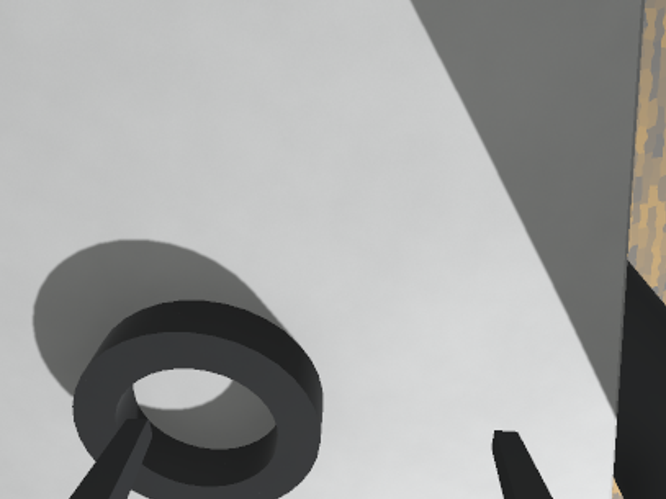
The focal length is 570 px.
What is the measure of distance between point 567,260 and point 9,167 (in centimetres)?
23.2

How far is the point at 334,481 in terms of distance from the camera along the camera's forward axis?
30.9 centimetres

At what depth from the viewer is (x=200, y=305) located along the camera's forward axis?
0.252 metres

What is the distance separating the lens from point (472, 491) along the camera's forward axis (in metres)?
0.308

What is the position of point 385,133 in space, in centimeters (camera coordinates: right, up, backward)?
(2.0, 4.4, -21.5)

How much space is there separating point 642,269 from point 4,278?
1.008 m

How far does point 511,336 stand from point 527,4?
0.139 m

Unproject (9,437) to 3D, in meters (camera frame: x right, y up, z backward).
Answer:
(-0.175, -0.102, -0.303)

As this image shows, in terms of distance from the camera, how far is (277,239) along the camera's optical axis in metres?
0.239

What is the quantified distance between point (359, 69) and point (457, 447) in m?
0.197

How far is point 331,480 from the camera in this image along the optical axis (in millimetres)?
309

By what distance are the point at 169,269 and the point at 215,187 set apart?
0.046 meters

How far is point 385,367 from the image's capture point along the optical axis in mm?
269

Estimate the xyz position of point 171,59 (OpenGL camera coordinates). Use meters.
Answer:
(-0.058, 0.068, -0.206)

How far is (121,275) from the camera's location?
250mm

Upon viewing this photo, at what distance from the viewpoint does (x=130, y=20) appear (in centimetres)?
20.0

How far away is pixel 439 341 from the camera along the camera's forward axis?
0.261 m
